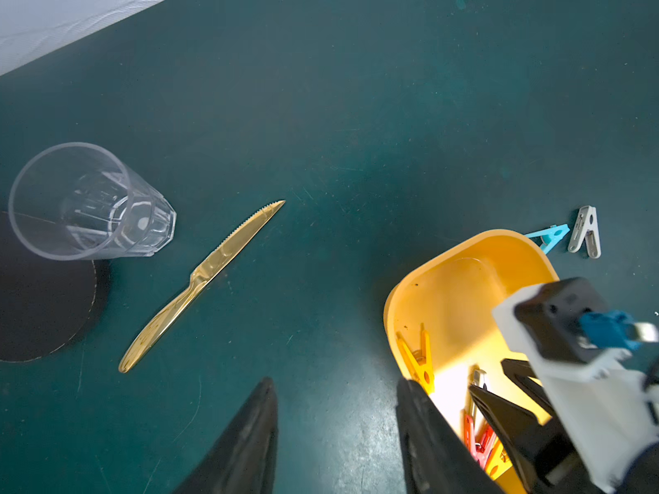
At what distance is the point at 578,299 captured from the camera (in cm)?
14.2

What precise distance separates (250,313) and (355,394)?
0.133m

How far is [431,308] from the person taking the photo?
0.964 ft

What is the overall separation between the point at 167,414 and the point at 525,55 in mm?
560

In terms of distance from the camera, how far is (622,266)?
12.23 inches

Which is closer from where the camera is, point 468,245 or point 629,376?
point 629,376

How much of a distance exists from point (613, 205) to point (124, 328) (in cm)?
56.3

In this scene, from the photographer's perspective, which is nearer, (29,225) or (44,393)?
(29,225)

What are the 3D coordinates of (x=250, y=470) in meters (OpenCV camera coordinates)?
(-0.020, 0.053, 0.072)

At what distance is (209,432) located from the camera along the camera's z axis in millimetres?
275

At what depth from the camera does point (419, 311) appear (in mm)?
293

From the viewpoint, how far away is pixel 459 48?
1.099 ft

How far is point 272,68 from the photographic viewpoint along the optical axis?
0.322 metres

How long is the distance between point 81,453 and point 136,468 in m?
0.051

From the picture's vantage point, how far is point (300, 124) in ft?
1.035

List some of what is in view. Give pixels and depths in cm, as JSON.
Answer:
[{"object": "light blue clothespin", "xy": [548, 238], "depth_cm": 30.5}, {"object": "gold knife", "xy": [202, 285], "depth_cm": 29.0}]

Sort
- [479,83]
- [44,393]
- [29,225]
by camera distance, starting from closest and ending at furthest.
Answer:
1. [29,225]
2. [44,393]
3. [479,83]

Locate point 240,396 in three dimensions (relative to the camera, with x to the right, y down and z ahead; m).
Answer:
(-0.087, 0.138, 0.280)
